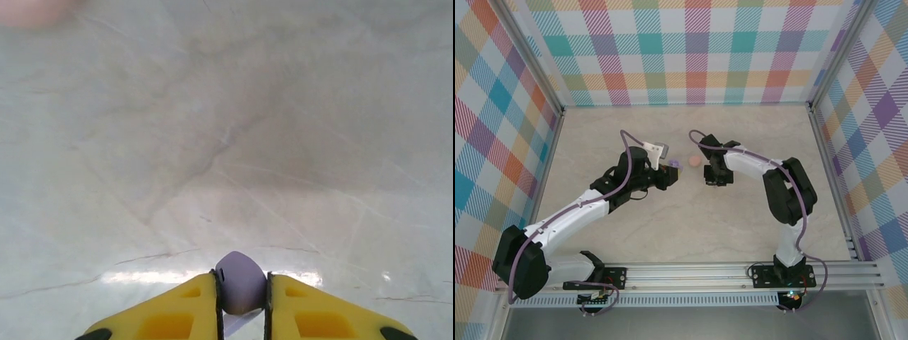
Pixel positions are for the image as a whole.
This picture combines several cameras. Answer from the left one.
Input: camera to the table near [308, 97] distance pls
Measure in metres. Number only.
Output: 0.117
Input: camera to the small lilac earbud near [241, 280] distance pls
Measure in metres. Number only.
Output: 0.084
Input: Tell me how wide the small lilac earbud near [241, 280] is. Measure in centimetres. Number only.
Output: 1.3
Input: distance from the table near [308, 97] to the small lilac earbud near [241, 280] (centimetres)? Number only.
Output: 6.9
